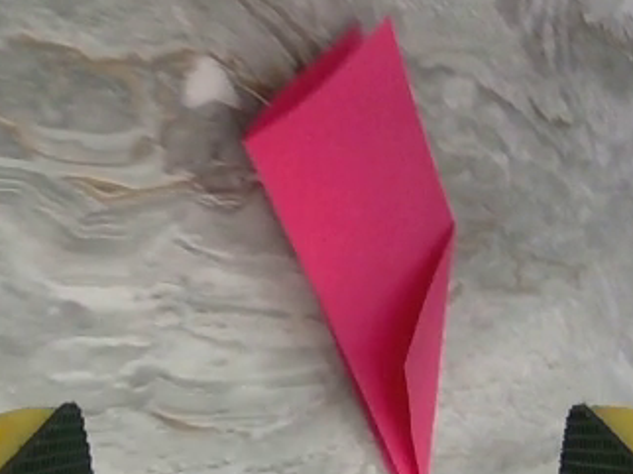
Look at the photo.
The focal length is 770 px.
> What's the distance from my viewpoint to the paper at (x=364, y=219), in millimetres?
Estimated at 301 mm.
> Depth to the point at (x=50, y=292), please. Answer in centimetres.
About 23.0 cm from the camera.
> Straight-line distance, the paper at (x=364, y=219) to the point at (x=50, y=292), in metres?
My estimate is 0.123 m.
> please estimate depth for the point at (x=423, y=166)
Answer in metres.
About 0.324 m.
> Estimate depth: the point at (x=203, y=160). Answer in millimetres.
Roughly 261 mm.
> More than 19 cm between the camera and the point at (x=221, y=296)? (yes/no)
yes
